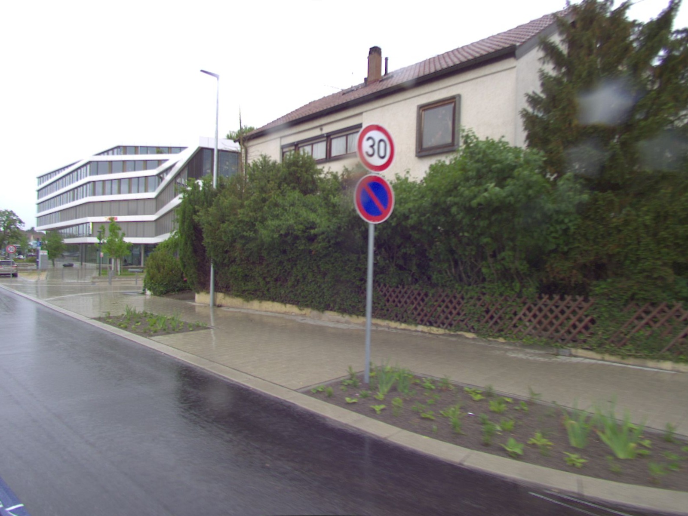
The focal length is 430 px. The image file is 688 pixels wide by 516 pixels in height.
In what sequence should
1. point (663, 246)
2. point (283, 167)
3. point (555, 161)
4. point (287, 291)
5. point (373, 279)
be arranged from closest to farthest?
1. point (663, 246)
2. point (555, 161)
3. point (373, 279)
4. point (287, 291)
5. point (283, 167)

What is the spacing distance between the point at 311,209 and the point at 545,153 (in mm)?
5558

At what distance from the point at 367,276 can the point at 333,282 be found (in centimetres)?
110

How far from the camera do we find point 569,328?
691 cm

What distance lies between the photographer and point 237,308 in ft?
45.2

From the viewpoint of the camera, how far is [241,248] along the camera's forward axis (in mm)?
12538

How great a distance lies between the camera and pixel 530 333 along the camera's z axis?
738 cm

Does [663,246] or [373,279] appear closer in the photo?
[663,246]

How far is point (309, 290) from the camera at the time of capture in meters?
11.1

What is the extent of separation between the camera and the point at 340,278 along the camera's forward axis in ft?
33.7

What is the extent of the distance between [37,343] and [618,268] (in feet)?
34.9

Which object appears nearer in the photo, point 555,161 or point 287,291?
point 555,161

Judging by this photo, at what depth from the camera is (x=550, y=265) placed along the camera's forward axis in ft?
24.0

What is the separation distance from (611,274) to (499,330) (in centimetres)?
197

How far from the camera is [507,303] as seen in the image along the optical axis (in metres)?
7.58

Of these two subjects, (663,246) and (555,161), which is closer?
(663,246)

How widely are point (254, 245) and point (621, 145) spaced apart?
8.69m

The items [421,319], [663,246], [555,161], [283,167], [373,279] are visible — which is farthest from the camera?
[283,167]

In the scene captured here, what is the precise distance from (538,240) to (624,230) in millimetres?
1078

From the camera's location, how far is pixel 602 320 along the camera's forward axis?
7.28m

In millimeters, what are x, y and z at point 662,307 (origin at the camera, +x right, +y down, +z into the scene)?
(4315, 655, 6109)

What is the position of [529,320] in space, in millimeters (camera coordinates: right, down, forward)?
(3083, 1023, 7353)

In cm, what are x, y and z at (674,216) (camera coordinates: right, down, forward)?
(434, -53, 593)
